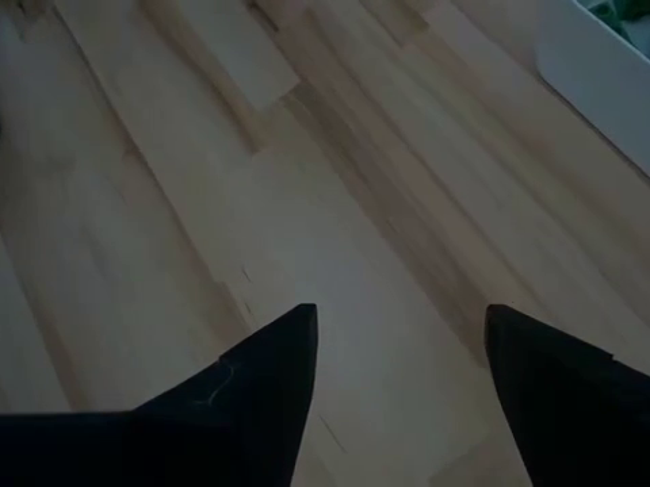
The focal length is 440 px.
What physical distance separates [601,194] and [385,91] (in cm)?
15.9

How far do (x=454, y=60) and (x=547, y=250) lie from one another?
0.15 meters

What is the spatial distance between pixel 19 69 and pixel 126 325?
0.900ft

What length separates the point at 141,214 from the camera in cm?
34.9

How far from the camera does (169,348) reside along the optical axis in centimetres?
31.6

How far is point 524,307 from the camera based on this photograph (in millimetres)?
252

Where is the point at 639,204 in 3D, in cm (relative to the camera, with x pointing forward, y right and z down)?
(24.4, 18.7, -2.3)

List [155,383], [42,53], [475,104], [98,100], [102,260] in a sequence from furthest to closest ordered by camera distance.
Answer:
1. [42,53]
2. [98,100]
3. [102,260]
4. [155,383]
5. [475,104]

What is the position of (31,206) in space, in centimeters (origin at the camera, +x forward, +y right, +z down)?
(38.4, -24.1, -3.1)

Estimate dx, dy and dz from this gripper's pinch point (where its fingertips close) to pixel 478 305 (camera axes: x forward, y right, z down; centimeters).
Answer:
(15.2, 7.3, 1.8)

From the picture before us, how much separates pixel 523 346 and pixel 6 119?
48.1 cm

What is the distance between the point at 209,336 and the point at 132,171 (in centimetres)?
15.0

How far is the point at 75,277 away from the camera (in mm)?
354

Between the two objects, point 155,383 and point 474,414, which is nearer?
point 474,414

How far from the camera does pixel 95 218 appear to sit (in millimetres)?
361

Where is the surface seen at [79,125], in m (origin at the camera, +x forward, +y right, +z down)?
(0.389, -0.206, -0.100)

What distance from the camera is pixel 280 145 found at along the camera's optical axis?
1.070ft

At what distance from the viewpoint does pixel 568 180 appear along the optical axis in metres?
0.26

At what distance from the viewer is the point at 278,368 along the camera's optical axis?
73mm

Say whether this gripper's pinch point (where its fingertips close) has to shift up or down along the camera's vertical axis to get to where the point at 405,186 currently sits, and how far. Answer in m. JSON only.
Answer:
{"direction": "up", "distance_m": 0.058}

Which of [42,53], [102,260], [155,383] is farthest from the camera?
[42,53]

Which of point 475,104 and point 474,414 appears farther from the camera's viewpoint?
point 475,104

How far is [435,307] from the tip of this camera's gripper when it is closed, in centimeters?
16.8

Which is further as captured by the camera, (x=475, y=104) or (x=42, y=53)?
(x=42, y=53)

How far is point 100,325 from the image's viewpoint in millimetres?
337

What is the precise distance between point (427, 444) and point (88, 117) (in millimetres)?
368

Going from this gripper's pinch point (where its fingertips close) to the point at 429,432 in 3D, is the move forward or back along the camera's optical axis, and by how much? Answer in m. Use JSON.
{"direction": "forward", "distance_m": 0.145}
